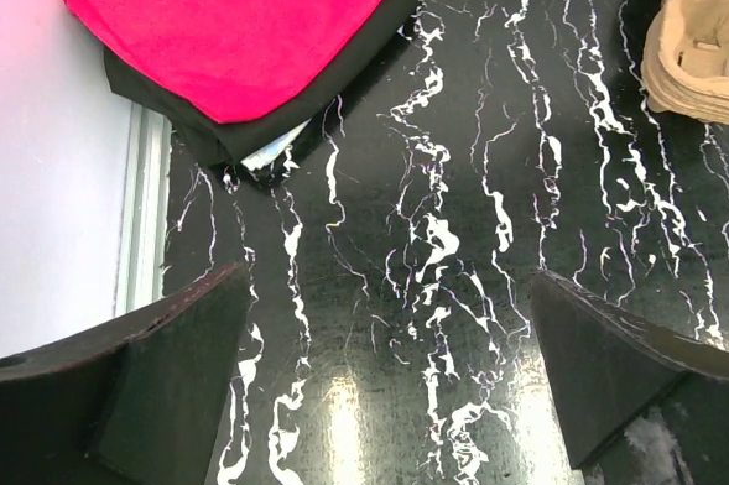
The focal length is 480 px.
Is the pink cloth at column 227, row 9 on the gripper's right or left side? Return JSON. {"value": "left"}
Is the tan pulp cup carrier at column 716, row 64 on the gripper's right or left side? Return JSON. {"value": "right"}
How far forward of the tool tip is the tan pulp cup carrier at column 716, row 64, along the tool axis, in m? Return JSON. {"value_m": 0.281}
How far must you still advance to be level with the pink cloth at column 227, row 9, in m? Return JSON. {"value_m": 0.327}
